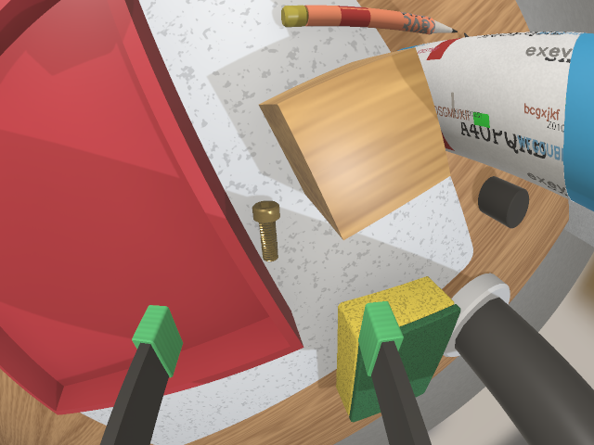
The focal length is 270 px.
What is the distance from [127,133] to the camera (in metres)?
0.097

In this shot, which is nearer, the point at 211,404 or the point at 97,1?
the point at 97,1

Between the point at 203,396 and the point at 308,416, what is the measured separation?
0.117 m

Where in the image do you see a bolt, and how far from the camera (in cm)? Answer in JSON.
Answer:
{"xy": [267, 227], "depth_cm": 12.3}

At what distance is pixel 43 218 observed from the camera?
9.8cm

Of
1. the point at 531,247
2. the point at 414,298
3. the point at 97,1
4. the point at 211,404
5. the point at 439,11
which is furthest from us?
the point at 531,247

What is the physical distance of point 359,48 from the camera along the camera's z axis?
0.108 metres

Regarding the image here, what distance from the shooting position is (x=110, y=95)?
0.088 m

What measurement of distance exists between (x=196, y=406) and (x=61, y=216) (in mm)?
183

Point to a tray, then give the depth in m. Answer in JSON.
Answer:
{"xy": [114, 214], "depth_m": 0.109}

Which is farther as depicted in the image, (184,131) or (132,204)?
(132,204)

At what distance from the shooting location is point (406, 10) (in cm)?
10.3

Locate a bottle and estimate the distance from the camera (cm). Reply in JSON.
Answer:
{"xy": [519, 105], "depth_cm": 5.0}

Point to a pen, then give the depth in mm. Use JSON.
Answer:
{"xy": [360, 19], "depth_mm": 93}

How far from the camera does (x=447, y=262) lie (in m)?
0.181

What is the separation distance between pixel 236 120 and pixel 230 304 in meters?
0.096

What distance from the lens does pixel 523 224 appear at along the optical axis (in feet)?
0.645

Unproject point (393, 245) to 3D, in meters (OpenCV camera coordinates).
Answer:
(0.058, 0.014, 0.159)

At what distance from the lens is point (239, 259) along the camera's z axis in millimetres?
104

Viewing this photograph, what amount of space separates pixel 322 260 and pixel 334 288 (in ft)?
0.078

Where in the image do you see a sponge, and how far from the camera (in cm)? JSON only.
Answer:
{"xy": [419, 348], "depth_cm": 14.9}

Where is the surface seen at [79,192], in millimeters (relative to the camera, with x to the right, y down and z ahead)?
(-101, -14, 100)

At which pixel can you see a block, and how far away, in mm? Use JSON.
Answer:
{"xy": [361, 138], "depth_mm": 77}
